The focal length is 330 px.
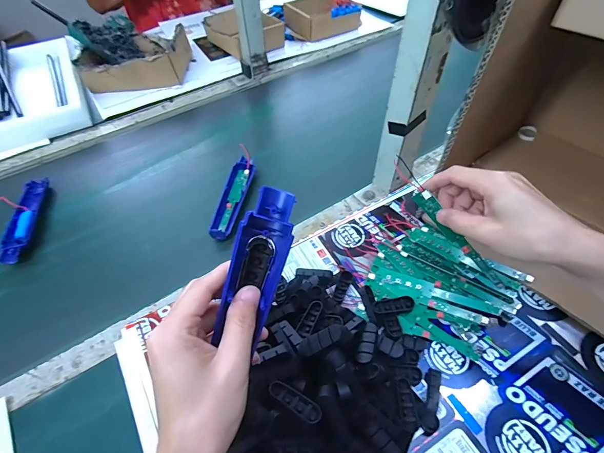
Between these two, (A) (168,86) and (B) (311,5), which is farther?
(B) (311,5)

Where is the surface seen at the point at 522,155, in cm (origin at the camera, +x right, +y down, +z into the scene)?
(39.1, -12.7, 58.6)

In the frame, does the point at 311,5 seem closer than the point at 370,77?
No

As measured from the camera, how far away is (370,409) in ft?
1.00

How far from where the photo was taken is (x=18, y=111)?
0.67 metres

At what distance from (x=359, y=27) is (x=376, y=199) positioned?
26.78 inches

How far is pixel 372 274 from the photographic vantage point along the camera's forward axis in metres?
0.42

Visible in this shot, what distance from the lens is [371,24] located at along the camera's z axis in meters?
0.95

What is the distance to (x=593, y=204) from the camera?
48.3cm

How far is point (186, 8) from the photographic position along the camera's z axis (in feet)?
3.39

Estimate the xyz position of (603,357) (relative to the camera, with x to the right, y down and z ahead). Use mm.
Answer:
(326, 142, 358)

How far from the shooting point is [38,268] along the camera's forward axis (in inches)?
19.39

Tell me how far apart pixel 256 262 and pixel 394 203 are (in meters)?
0.31

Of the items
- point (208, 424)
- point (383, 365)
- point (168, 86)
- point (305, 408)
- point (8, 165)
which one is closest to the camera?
point (208, 424)

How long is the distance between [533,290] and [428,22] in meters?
0.33

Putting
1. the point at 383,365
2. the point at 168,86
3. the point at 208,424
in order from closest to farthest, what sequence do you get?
the point at 208,424 → the point at 383,365 → the point at 168,86

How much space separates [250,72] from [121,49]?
285 mm

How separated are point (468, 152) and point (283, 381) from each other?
0.44 meters

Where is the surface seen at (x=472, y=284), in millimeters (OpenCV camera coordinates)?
(208, 71, 404)

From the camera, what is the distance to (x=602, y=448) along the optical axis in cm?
30.6

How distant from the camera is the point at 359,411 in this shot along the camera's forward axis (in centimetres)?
30.1

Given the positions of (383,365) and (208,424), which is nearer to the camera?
(208,424)

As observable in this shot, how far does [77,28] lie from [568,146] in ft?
3.26
